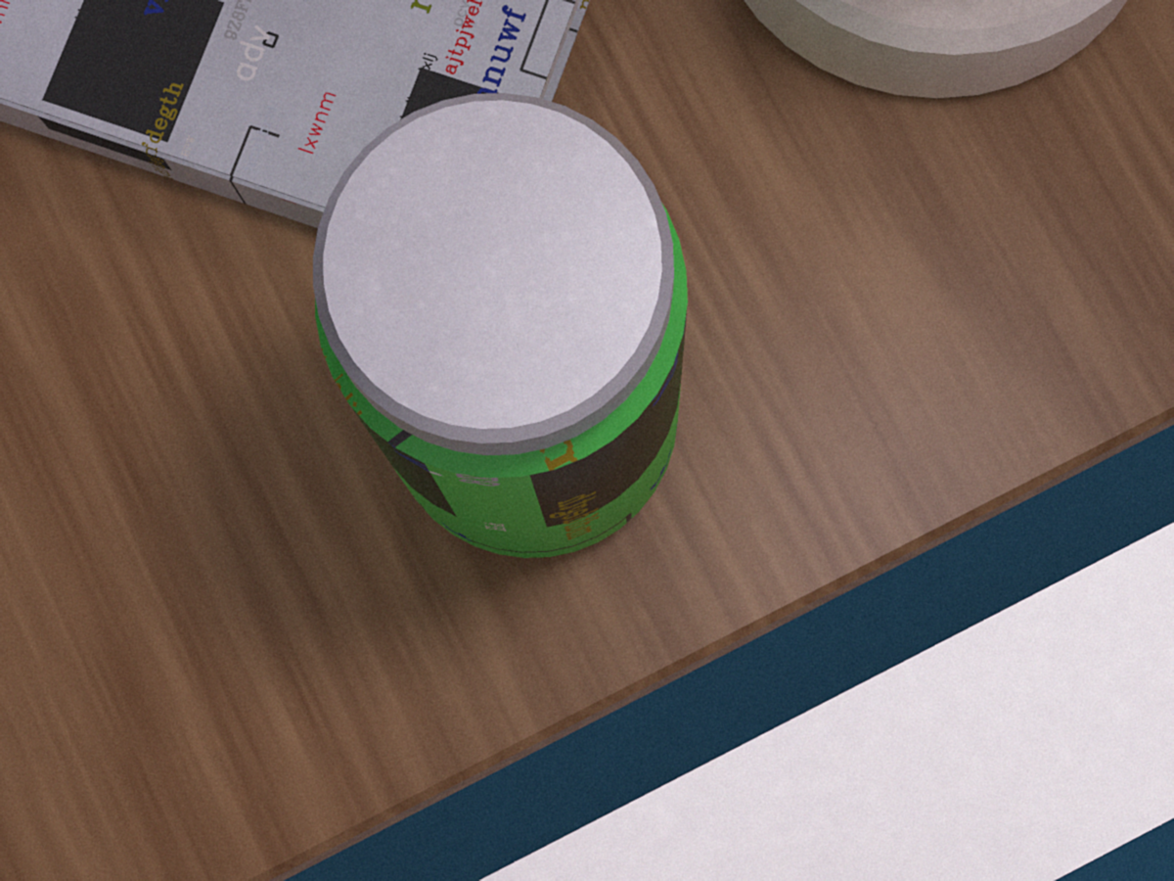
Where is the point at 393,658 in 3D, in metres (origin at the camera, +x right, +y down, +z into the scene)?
(-0.043, 0.048, 0.455)

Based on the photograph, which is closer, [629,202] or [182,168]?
[629,202]

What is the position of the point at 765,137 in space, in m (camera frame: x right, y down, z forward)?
(0.041, -0.070, 0.475)

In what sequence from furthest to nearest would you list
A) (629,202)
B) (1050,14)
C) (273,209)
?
(273,209) → (1050,14) → (629,202)

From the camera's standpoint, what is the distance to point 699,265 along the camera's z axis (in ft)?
1.542

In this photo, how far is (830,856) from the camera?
0.160 meters

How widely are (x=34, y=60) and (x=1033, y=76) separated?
22.6cm

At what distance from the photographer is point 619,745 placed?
1.358 m

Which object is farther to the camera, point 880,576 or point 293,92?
point 880,576

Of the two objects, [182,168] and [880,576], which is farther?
[880,576]

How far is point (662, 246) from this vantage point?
33.5cm

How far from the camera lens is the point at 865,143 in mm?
474

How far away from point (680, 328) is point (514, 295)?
33 millimetres

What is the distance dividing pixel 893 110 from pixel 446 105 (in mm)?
166

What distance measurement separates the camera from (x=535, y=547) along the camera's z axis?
1.433 feet

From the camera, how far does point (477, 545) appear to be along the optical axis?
1.476 feet

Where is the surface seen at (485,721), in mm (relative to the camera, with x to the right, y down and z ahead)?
(-22, 62, 452)

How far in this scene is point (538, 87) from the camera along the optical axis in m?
0.460

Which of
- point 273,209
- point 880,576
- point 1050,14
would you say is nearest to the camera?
point 1050,14

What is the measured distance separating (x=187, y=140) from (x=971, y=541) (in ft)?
3.244

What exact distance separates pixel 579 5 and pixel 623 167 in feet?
0.508

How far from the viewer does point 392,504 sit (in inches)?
18.18

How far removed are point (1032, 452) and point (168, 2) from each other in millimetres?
219
